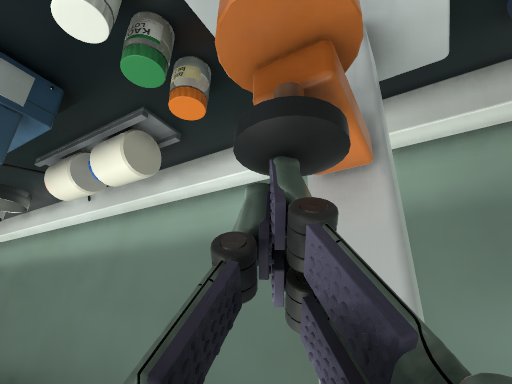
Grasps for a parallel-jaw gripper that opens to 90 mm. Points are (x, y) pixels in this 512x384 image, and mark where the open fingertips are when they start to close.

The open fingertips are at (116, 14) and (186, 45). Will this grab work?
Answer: No

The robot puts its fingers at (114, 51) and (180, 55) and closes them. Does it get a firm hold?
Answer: Yes

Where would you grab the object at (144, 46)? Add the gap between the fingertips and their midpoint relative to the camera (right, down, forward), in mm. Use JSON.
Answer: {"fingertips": [[115, 42], [177, 66]], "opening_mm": 77, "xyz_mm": [-141, -178, 378]}

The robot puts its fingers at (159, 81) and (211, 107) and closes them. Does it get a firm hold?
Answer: Yes

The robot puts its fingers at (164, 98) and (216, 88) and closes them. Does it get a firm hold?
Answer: Yes

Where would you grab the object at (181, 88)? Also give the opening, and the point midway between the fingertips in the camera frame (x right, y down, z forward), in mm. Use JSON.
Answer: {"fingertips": [[163, 86], [215, 98]], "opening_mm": 78, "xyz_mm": [-100, -150, 440]}

